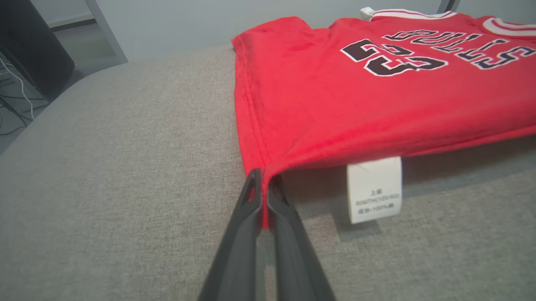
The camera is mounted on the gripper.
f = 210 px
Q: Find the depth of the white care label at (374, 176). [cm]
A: 9.8 cm
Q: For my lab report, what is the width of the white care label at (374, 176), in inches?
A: 1.1 in
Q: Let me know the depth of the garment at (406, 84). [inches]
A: 6.1 in
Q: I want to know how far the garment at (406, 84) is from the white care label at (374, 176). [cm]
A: 10.4 cm
